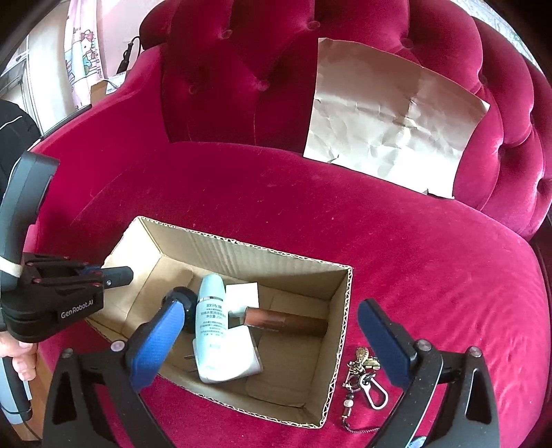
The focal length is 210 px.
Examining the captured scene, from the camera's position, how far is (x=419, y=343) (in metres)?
0.065

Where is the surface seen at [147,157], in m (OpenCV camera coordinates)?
(-0.306, -0.202, 0.420)

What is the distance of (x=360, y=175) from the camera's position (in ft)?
1.104

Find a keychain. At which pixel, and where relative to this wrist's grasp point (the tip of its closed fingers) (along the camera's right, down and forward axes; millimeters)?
[364, 376], offset (82, 87, 23)

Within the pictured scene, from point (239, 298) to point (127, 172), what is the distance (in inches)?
16.48

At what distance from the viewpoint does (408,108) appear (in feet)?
0.830

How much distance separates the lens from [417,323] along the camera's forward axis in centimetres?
18.2

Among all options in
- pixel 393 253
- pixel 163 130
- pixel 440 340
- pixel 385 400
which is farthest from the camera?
pixel 163 130

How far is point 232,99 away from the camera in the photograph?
375mm

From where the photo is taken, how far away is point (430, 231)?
25.6 centimetres

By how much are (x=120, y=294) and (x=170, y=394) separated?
4.51 inches

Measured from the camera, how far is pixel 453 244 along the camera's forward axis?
240mm

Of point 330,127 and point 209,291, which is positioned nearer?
point 209,291

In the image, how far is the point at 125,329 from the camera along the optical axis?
6.99 inches

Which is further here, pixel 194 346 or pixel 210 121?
pixel 210 121

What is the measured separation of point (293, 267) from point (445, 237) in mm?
261

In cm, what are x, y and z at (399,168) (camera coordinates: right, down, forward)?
(22.8, -13.1, 32.1)

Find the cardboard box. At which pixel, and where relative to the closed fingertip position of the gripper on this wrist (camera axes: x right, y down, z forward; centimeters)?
(242, 253), offset (-2.8, -2.6, 4.9)

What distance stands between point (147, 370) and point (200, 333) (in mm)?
89
